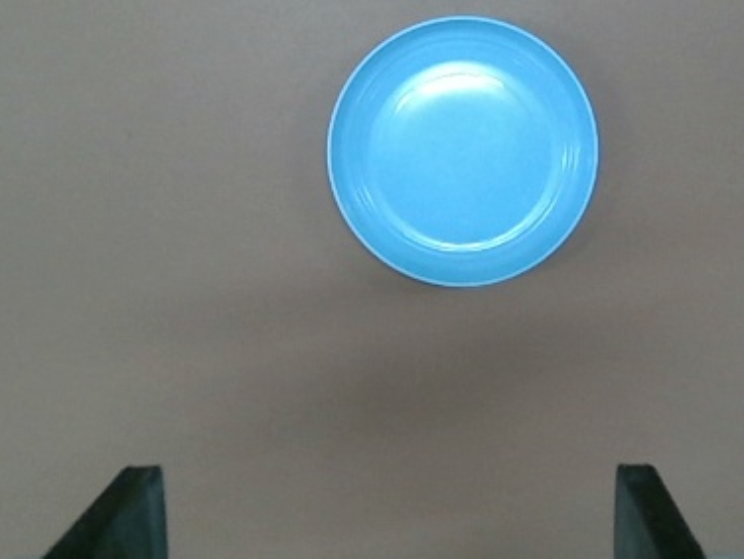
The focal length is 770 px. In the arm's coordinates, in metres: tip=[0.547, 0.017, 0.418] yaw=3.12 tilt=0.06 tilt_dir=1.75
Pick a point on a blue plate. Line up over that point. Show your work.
Blue plate: pixel (462, 129)
Spot straight below the gripper: (420, 191)
Gap right in the image ~ 0.033 m
Gap up in the image ~ 0.046 m
Image right, in the arm's axes = (cos(yaw), sin(yaw)) = (cos(3.12), sin(3.12)) = (-1.000, 0.022)
Image up, in the arm's axes = (-sin(yaw), cos(yaw)) = (-0.022, -1.000)
Move = gap right * image right + gap up * image up = 0.033 * (-1.000, 0.022) + 0.046 * (-0.022, -1.000) = (-0.034, -0.045) m
New position = tip + move = (0.547, 0.017) + (-0.034, -0.045) = (0.513, -0.028) m
Distance to move = sqrt((-0.034)**2 + (-0.045)**2) = 0.056 m
Lined up before the move (within 0.02 m)? 0.056 >= 0.02, so no
